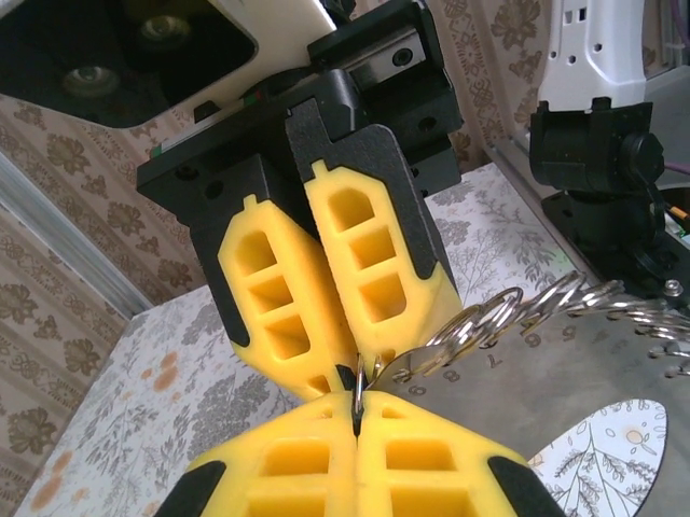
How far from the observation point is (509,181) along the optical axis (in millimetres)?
571

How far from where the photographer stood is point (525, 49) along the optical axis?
23.29 inches

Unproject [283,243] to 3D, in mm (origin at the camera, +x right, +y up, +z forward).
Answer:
(-17, 4, 107)

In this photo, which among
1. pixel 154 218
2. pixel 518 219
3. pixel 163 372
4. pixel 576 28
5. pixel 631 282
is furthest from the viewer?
pixel 154 218

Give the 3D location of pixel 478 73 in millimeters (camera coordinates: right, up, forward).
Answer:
(189, 271, 610)

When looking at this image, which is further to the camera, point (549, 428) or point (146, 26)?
point (549, 428)

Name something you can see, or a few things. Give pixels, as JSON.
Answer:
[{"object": "keyring", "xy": [561, 377]}]

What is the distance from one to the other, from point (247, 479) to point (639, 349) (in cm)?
9.0

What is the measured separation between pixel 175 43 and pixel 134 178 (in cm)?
70.7

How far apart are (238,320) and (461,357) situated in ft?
0.187

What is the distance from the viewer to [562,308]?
0.095 metres

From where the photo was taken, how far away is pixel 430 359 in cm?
9.7

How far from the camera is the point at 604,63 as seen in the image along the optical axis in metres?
0.303

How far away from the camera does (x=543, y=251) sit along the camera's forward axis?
44.4 cm

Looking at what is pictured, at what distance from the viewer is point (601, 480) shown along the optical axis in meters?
0.267

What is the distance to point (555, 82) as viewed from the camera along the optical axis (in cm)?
33.0

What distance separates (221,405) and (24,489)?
309 millimetres

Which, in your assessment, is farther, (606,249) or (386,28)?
(606,249)
